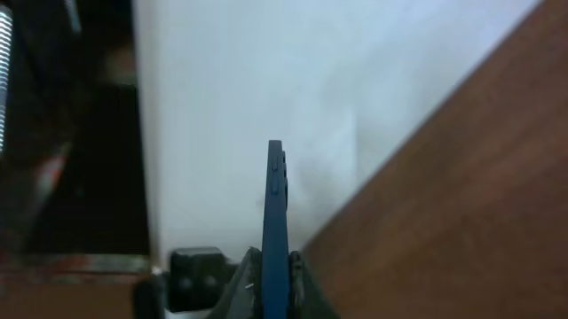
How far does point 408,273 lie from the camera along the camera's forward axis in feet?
1.364

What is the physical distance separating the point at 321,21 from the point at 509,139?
0.235 metres

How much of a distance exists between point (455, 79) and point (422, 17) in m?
0.110

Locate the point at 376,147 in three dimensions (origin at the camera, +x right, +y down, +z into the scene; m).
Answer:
(0.152, -0.017, 0.459)

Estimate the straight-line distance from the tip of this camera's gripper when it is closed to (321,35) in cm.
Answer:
27.6

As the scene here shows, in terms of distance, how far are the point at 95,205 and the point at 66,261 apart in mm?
323

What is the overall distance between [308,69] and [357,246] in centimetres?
36.6

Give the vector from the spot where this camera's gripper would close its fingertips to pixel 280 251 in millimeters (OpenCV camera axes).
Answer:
(0, -8, -11)

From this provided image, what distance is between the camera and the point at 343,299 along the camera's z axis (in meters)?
0.574

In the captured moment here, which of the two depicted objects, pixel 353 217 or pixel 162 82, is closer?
pixel 162 82

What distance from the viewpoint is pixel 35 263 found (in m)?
1.452

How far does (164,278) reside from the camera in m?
0.281

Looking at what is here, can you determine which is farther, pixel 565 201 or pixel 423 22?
pixel 423 22

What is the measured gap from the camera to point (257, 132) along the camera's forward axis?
41.7 centimetres

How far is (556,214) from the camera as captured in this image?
0.256m

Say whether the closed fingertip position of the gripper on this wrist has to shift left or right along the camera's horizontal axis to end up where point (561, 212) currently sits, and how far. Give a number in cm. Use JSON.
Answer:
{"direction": "right", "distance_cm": 24.9}

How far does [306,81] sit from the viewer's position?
1.161ft

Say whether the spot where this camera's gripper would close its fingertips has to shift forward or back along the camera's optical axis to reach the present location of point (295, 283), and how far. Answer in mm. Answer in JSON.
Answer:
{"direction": "back", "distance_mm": 25}

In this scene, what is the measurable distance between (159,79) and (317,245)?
0.548m

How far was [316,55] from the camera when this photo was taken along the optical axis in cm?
32.7

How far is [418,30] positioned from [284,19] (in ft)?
0.475

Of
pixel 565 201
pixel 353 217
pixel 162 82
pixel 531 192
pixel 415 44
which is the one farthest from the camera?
pixel 353 217

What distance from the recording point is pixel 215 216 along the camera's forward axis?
599 millimetres

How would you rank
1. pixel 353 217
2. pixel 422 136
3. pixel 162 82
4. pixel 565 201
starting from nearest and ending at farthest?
pixel 565 201
pixel 162 82
pixel 422 136
pixel 353 217

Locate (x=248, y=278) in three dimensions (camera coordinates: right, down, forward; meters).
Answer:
(-0.008, 0.029, 0.070)

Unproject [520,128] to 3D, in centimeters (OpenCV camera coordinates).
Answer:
(24.8, -3.2, 29.5)
